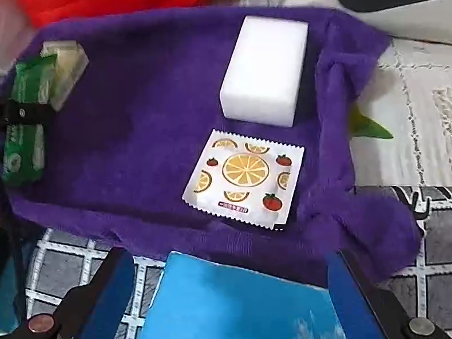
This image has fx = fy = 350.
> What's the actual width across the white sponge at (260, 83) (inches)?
2.0 in.
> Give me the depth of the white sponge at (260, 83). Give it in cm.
22.8 cm.
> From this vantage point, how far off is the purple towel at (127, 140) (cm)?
26.6 cm.
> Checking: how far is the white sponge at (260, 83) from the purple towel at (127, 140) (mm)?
113 mm.
